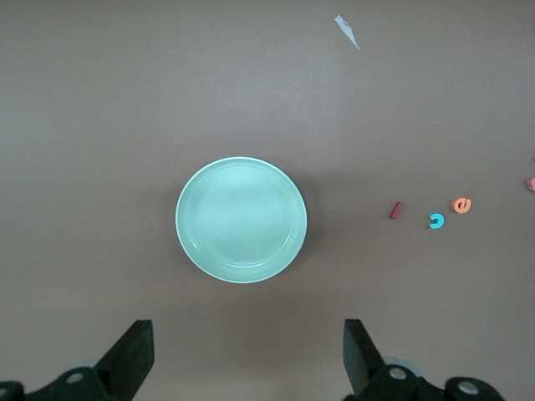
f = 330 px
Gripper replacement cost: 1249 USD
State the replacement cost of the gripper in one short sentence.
The gripper replacement cost is 1249 USD.
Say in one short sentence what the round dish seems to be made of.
It seems to be made of smooth, glossy plastic or ceramic.
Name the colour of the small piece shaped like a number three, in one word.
Blue
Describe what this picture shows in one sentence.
A round mint-green plate sits on a plain grey-brown surface, with a few small colourful pieces to its right, a pale scrap near the top and two dark gripper fingers at the bottom.
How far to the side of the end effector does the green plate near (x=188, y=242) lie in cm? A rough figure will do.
Left 12 cm.
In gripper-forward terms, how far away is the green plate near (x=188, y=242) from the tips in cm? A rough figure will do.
About 34 cm.
